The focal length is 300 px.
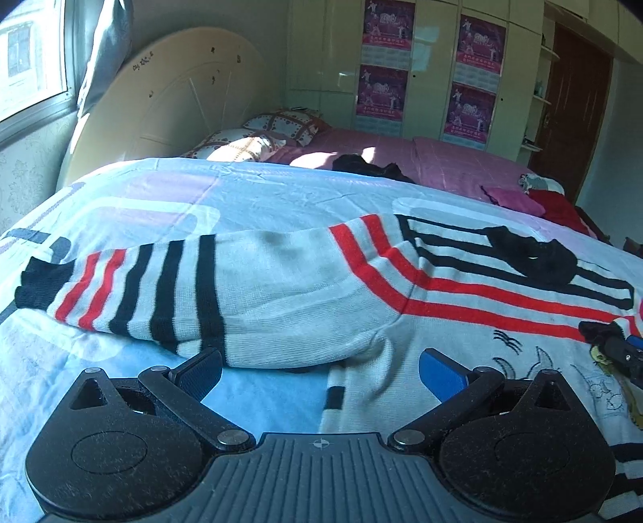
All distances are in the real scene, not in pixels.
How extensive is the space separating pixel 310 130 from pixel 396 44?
1178 mm

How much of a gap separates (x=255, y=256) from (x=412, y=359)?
0.161 m

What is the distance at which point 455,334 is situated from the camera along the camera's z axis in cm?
20.9

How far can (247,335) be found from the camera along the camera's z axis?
196mm

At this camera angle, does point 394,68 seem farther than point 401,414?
Yes

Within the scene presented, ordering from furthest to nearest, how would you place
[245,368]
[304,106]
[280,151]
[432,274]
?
[304,106] > [280,151] > [432,274] > [245,368]

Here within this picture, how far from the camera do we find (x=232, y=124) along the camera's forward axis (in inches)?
56.63

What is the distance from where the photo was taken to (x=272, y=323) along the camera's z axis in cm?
20.6

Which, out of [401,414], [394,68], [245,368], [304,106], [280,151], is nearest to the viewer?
[401,414]

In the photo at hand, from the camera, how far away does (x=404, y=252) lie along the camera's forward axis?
0.280 m

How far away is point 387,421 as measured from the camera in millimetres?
156

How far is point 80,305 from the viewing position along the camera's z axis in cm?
20.2

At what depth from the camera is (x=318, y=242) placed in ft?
0.967

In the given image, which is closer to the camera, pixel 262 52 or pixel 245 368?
pixel 245 368

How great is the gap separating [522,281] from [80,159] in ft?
3.458

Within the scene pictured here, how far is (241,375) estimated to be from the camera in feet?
0.593

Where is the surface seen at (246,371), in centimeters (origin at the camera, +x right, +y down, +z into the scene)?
(-4.9, 6.0, 18.4)

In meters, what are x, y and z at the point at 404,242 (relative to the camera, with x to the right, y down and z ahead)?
(0.082, -0.036, 0.292)

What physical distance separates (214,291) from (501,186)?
4.555 ft

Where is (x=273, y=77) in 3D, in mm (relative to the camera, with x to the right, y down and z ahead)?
(-349, -1426, 1769)

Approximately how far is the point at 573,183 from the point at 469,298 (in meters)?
3.628

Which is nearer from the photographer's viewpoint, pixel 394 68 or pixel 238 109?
pixel 238 109

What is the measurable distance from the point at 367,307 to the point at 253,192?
24.0 cm
